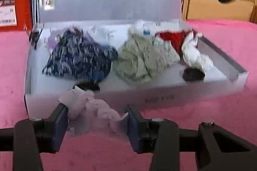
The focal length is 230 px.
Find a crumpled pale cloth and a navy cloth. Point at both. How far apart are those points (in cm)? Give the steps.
Crumpled pale cloth: pixel (89, 110), depth ≈ 13.6 cm
Navy cloth: pixel (78, 56), depth ≈ 29.8 cm
Gap across the image ≈ 3.7 cm
Depth gap = 29.8 − 13.6 = 16.2 cm
Total distance = √(gap across the image² + depth gap²) = √(3.7² + 16.2²) = 16.6 cm
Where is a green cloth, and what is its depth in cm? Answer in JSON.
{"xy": [143, 59], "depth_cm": 29.3}
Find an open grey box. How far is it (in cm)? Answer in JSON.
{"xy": [158, 99], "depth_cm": 25.3}
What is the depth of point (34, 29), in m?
0.401
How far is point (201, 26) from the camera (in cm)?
52.8
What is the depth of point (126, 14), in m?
0.481
